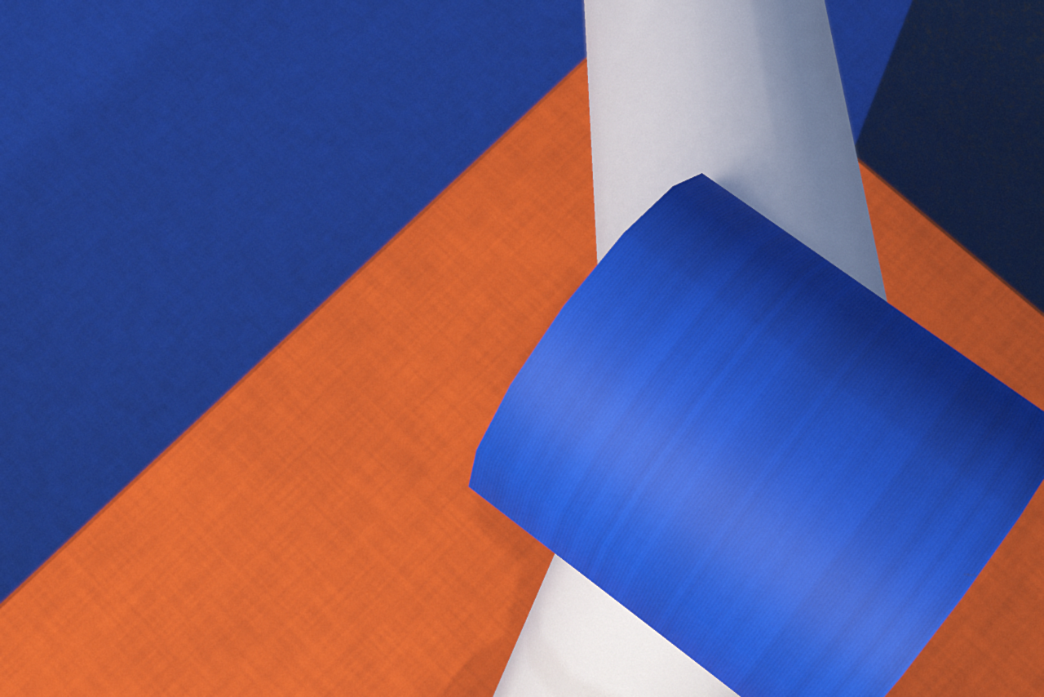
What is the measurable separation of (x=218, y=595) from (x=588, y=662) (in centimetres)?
28.6

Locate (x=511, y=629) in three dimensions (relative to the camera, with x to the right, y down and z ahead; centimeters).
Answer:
(-0.3, 8.4, 50.6)

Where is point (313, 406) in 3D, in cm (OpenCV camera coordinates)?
(-6.5, 1.8, 52.9)

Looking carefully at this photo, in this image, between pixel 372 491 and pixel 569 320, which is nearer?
pixel 569 320

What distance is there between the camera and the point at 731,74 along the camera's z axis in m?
0.242

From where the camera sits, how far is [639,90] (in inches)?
9.73

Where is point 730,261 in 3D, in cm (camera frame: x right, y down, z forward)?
(2.5, -1.0, 20.4)

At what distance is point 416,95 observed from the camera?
1.271 metres

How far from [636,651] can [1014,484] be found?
0.062 metres

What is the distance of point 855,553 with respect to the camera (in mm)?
191

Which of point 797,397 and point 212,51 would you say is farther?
point 212,51

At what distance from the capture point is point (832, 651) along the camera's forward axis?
19.4cm

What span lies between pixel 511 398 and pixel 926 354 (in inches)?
1.99

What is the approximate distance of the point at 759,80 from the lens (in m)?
0.240

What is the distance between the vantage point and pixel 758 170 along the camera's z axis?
22.8 cm

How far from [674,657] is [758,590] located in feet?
0.117

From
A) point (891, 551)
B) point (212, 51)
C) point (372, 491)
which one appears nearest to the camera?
point (891, 551)

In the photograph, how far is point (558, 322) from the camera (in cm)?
20.0

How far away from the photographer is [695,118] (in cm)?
23.6

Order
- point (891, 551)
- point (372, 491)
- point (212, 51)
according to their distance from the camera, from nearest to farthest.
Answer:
point (891, 551) < point (372, 491) < point (212, 51)

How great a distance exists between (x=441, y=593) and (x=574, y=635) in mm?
268

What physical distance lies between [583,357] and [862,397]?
3.3 centimetres
